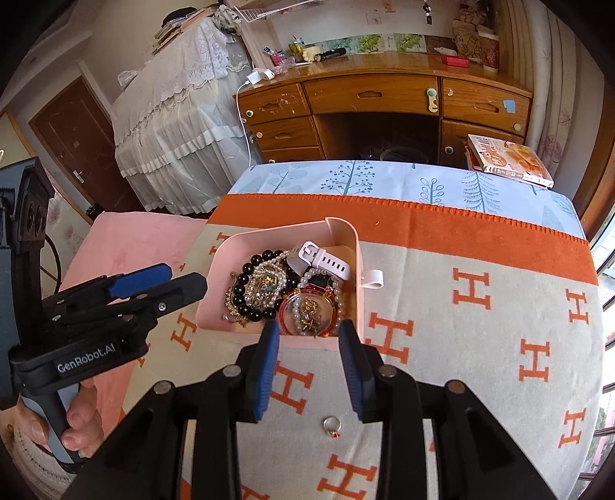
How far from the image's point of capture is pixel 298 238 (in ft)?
0.917

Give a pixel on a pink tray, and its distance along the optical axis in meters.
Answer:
(269, 231), 0.274 meters

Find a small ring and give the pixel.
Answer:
(333, 425)

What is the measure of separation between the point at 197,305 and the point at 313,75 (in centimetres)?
83.2

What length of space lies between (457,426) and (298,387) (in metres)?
0.189

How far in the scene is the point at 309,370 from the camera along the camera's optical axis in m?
0.218

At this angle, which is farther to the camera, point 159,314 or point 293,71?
point 293,71

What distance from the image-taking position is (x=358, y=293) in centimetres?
19.5

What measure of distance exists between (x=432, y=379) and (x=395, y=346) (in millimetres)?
51

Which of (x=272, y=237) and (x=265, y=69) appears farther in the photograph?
(x=265, y=69)

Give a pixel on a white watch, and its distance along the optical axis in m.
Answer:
[327,262], 0.218 m

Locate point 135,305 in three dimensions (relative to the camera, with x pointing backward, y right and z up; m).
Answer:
(-0.098, -0.091, -0.021)

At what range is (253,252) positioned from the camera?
0.308 m

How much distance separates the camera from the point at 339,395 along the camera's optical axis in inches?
7.70

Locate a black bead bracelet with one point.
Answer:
(246,308)

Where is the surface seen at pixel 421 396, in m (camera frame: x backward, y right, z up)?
(-0.067, 0.040, -0.047)

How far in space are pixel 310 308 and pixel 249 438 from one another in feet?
0.521

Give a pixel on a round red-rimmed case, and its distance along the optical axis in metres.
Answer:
(308, 312), 0.247 metres

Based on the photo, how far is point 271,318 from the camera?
24.9 cm

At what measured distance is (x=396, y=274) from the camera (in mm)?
245

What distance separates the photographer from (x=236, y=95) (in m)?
0.786

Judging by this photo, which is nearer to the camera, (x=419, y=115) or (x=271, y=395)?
(x=271, y=395)
